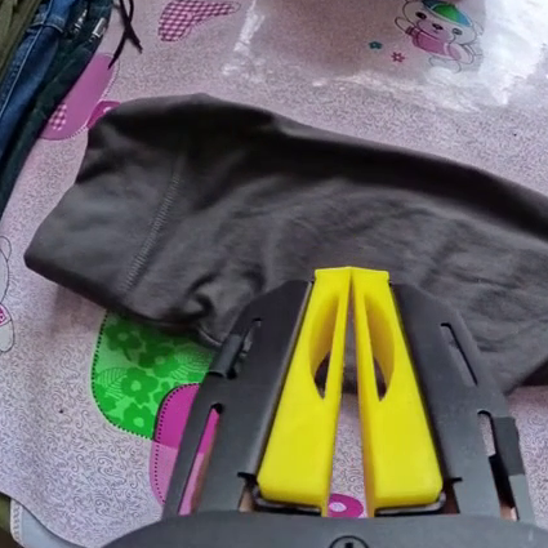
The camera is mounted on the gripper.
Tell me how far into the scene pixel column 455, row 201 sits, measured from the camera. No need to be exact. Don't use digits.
Thirteen inches.

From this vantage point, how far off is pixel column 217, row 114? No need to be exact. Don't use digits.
Thirteen inches.

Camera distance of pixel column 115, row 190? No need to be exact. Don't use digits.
Thirteen inches.

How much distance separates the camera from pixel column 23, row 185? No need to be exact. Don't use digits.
Sixteen inches.

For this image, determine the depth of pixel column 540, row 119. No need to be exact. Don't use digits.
Fifteen inches.

